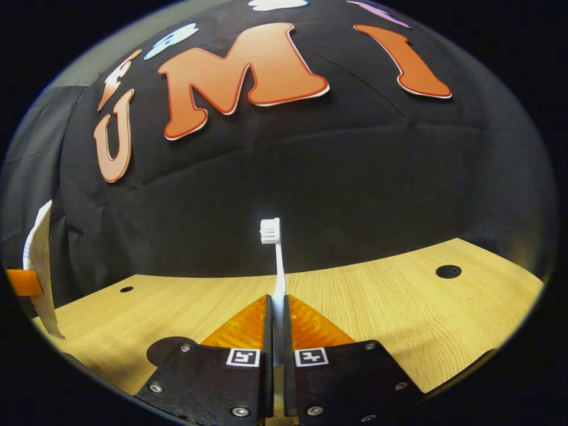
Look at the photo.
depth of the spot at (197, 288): 15.7 inches
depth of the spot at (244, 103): 11.8 inches
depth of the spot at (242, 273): 16.9 inches
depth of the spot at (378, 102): 10.4 inches
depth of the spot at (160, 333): 8.2 inches
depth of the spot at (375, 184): 12.6 inches
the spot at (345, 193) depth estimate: 13.2 inches
